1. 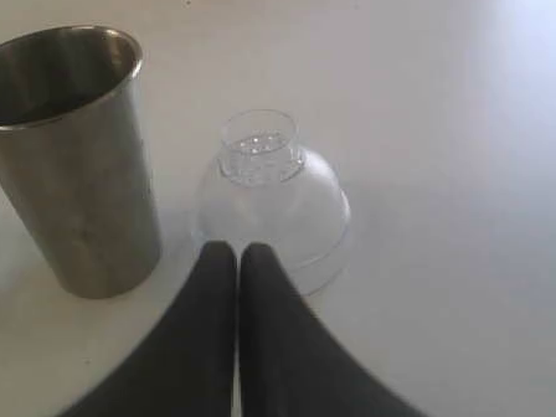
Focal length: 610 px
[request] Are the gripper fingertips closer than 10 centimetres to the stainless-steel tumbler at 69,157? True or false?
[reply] false
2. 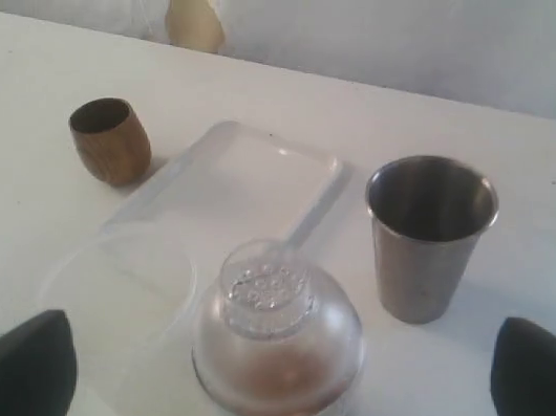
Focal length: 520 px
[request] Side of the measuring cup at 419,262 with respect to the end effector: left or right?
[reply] right
